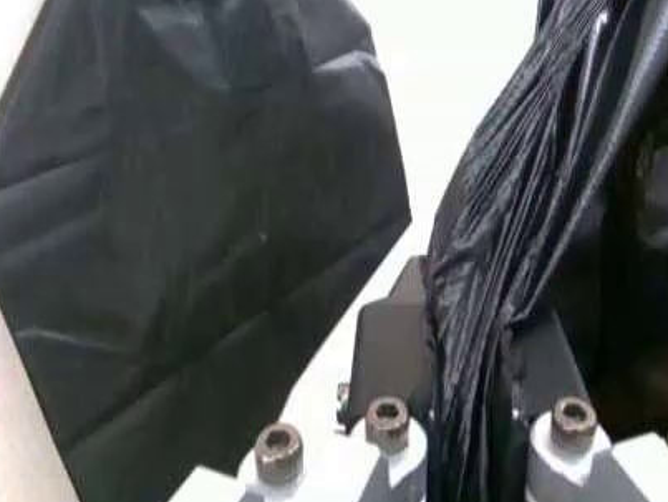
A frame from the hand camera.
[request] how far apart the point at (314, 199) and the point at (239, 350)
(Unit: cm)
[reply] Best guess: 10 cm.
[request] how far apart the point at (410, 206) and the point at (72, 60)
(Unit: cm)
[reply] Best guess: 29 cm.
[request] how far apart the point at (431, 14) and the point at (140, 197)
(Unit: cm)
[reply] Best guess: 29 cm.
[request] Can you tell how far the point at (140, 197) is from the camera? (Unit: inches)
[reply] Estimated at 14 in.
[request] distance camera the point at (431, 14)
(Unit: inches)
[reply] It's roughly 20 in from the lens.
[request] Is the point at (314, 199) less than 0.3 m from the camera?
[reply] no
